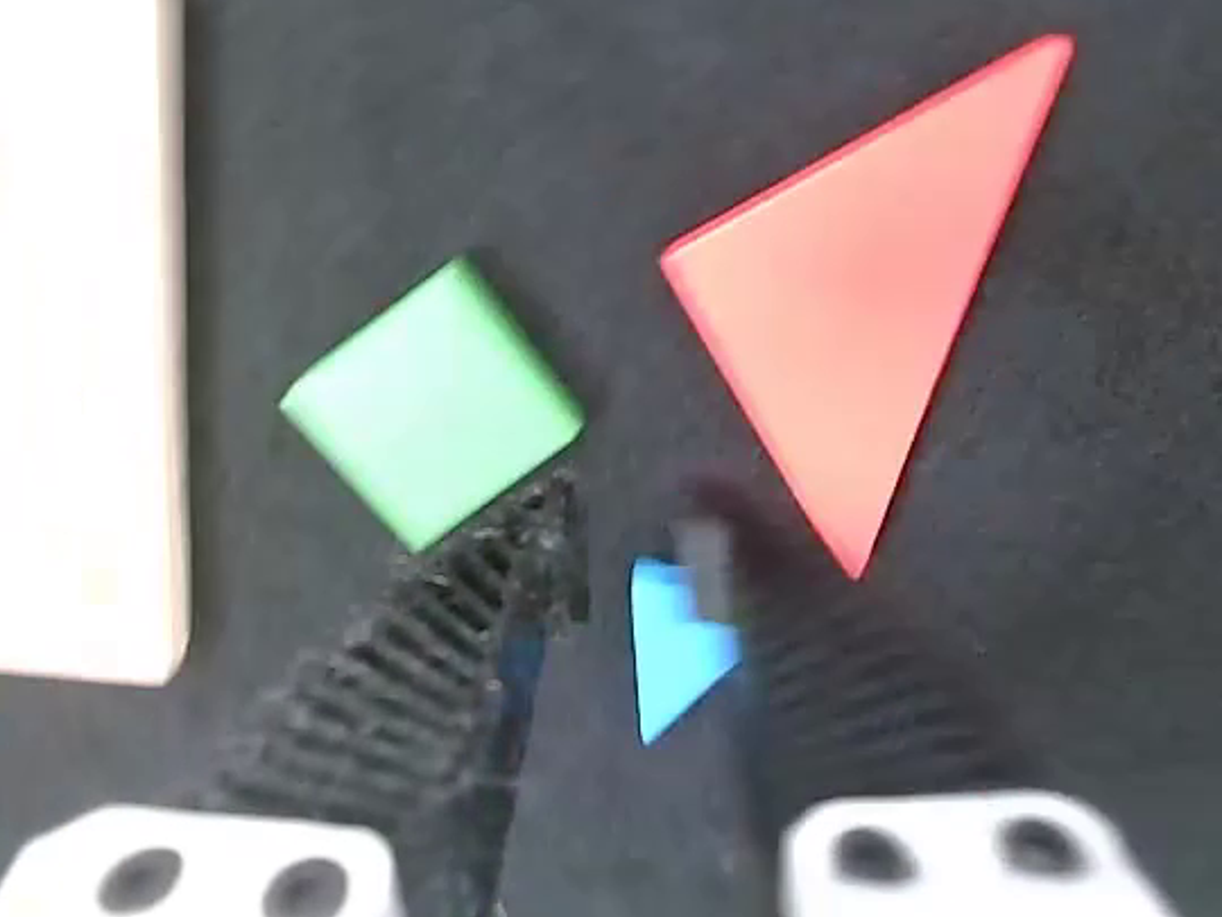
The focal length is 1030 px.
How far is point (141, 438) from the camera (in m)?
0.18
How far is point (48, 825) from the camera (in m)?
0.21
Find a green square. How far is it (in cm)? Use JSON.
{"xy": [431, 401], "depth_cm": 16.9}
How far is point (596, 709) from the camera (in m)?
0.20
